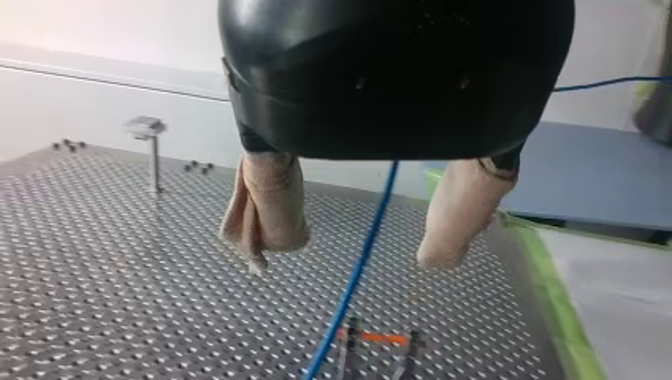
depth check: the spot at (x=631, y=173) vs the spot at (x=152, y=189), which is farther Answer: the spot at (x=631, y=173)
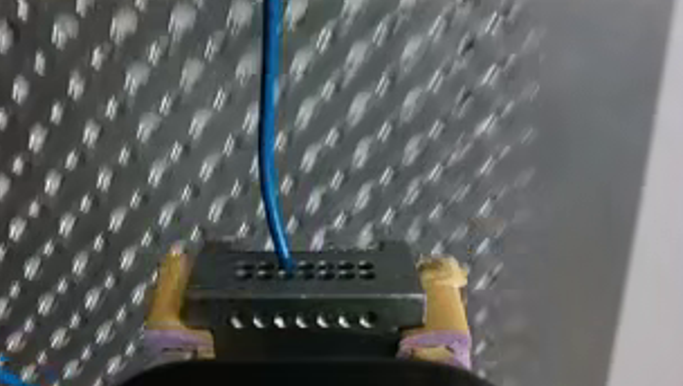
depth check: the spot at (x=14, y=185) vs the spot at (x=506, y=290), which is farther Answer: the spot at (x=506, y=290)
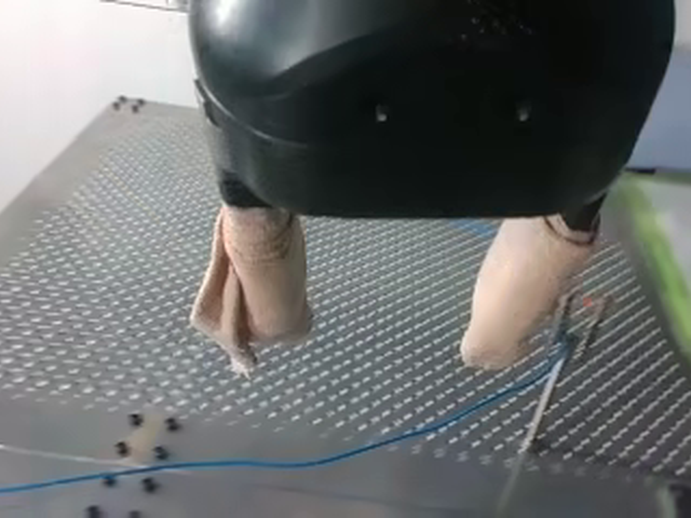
depth check: the thin post seen at (x=540, y=415) vs the spot at (x=396, y=339), which is farther Answer: the spot at (x=396, y=339)
